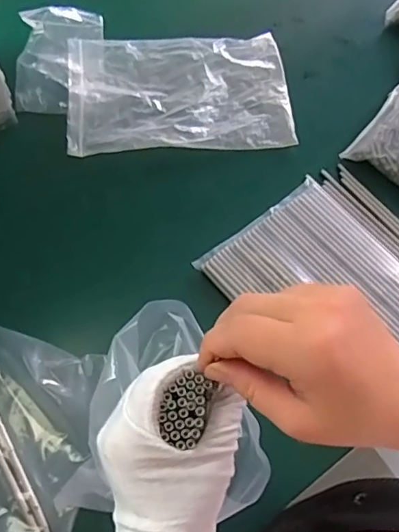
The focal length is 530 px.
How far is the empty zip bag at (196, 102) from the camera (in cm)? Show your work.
Endpoints: (68, 98), (288, 92)
Physical span ≈ 29.9 cm
Span in the image = sqrt((288 - 68)^2 + (98 - 92)^2) = 220 px
Depth = focal length * physical span / span in the image = 530 * 29.9 / 220 = 72.0 cm
